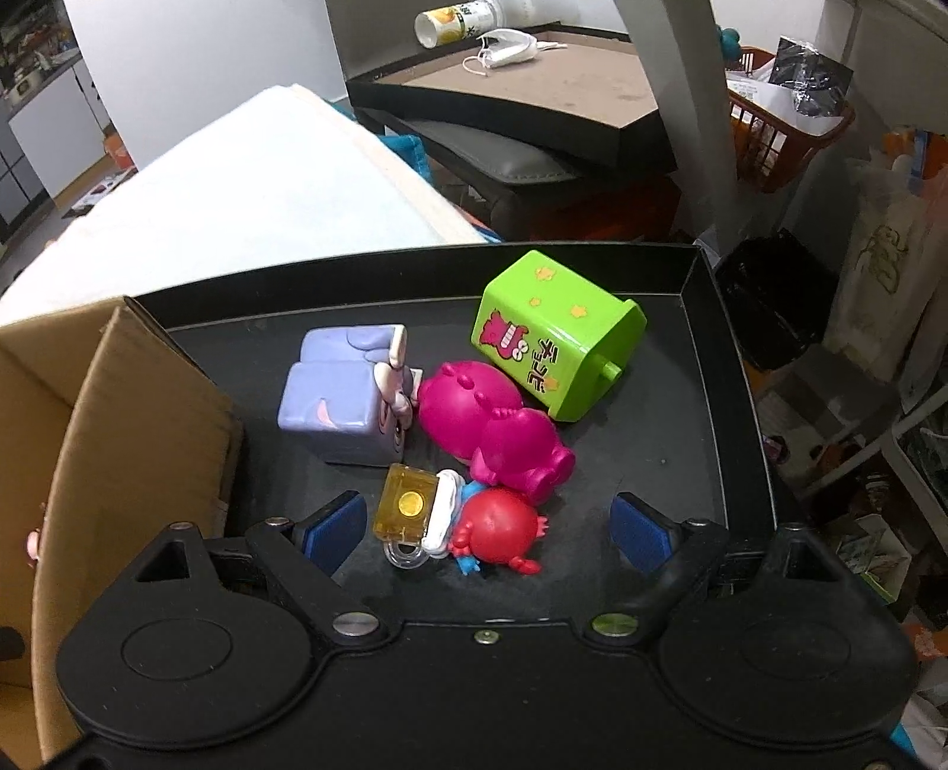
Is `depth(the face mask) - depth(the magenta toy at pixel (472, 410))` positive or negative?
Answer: Positive
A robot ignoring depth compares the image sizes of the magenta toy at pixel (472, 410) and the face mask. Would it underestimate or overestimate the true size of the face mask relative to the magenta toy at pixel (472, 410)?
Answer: Underestimate
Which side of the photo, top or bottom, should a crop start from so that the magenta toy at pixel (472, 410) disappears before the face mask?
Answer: Bottom
